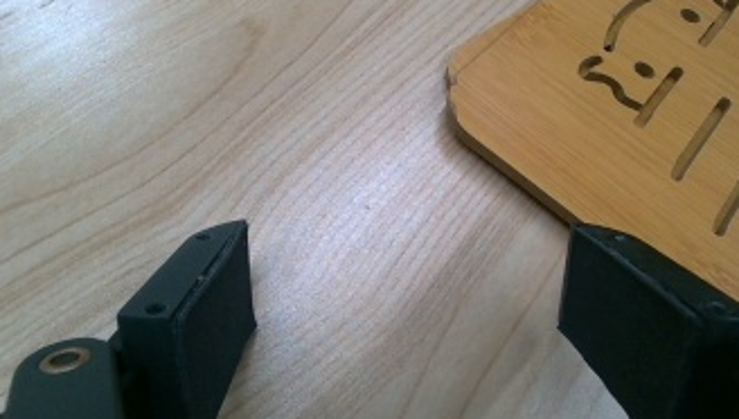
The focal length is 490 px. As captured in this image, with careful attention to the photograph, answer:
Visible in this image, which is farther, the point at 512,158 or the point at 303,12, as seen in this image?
the point at 303,12

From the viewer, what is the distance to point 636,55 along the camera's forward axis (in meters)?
0.139

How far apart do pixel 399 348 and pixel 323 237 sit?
0.101 ft

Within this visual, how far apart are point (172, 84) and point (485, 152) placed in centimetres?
8.3

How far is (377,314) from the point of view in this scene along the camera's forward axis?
10.8 cm

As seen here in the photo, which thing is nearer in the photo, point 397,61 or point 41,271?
point 41,271

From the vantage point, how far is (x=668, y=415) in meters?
0.067

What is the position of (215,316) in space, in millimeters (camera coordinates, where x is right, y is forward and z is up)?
(-23, 72, -16)

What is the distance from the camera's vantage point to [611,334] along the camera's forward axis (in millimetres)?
81

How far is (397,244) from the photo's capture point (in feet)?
0.379

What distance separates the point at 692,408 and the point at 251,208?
0.092 meters

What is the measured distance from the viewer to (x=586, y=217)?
0.114 m

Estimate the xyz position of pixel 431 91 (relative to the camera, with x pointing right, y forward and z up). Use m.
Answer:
(0.017, 0.136, 0.033)

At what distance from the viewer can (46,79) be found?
12.5 centimetres

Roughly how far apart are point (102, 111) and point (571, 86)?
0.122 metres

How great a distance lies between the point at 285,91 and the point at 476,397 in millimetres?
89

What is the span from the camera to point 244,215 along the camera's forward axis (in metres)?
0.115

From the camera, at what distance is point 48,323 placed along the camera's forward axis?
0.099 m

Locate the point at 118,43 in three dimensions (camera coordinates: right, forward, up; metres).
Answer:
(-0.068, 0.132, 0.045)

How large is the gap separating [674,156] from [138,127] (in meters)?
0.136
